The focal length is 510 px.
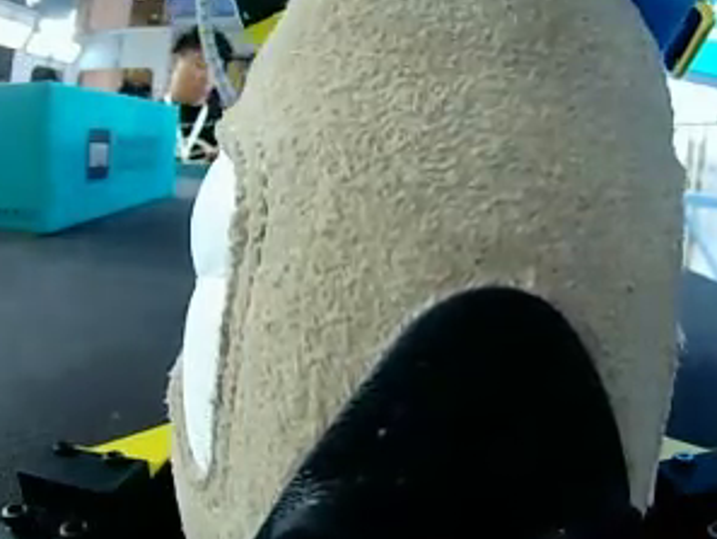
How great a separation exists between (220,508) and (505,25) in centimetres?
6.9

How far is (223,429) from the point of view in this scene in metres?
0.059

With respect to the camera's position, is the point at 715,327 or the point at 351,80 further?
the point at 715,327

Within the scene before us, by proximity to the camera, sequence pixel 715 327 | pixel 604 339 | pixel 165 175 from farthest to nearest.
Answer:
pixel 165 175, pixel 715 327, pixel 604 339

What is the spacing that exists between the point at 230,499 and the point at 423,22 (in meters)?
0.062

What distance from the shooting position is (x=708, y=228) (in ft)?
7.718

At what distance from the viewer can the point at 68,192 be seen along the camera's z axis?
17.22 inches

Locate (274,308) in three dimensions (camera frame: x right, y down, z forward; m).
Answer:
(-0.010, 0.004, 0.057)

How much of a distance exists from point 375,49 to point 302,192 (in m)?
0.019

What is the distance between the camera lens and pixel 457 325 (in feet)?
0.165

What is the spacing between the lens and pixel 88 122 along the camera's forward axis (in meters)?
0.459

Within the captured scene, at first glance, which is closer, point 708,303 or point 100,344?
point 100,344

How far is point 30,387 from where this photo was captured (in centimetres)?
16.6

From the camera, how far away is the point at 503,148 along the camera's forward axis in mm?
53

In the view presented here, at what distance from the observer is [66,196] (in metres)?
0.436

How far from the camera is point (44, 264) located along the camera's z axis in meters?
0.326

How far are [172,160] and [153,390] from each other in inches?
24.05

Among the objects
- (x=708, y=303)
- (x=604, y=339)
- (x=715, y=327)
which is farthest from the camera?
(x=708, y=303)

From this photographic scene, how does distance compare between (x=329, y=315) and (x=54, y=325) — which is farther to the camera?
(x=54, y=325)

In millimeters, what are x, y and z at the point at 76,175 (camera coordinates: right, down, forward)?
(-283, -87, 448)

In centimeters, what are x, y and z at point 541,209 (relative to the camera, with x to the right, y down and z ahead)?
(2.0, -0.6, 5.2)

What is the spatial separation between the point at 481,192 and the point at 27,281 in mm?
330

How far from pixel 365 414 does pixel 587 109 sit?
0.138 ft
